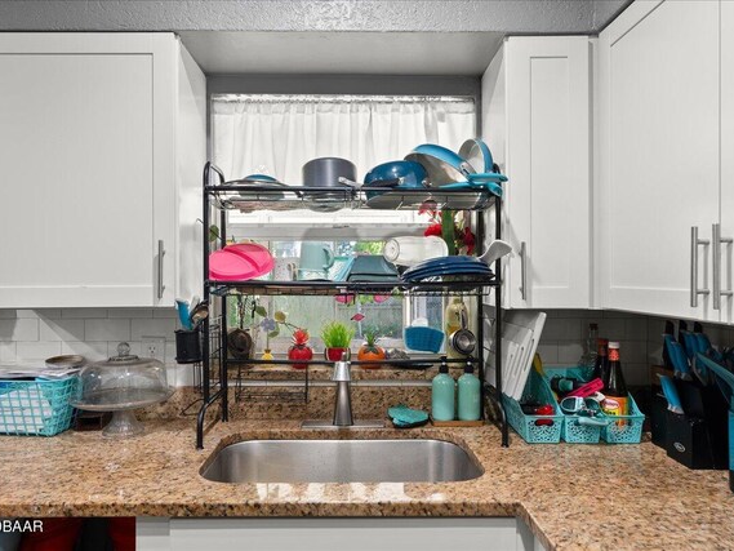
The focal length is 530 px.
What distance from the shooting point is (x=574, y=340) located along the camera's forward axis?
204 centimetres

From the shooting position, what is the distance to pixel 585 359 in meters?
1.96

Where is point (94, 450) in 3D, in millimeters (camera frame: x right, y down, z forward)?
(-808, 521, 1564)

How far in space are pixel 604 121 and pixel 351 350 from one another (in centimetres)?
118

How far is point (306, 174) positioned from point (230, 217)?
1.52ft

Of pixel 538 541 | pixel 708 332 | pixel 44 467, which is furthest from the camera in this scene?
pixel 708 332

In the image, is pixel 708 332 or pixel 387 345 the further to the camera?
pixel 387 345

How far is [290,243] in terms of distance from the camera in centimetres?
210

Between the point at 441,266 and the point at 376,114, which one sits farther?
the point at 376,114

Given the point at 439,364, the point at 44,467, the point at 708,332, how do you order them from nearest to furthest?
the point at 44,467 → the point at 708,332 → the point at 439,364

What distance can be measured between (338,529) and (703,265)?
1032 millimetres

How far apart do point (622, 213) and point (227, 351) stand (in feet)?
4.56

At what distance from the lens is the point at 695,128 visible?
1249 millimetres

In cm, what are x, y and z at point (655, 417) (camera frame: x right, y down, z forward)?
(87, 43, 164)

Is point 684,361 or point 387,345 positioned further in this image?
point 387,345

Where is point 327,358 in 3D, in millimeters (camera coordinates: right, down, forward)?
(-154, 316, 2043)

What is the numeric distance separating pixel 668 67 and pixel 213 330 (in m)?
1.61

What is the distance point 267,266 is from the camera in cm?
182

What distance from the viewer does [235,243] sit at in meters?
2.06

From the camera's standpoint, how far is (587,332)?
6.67ft

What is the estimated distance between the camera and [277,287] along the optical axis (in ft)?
5.64

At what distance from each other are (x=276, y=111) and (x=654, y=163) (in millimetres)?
1341

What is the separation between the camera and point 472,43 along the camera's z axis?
180cm
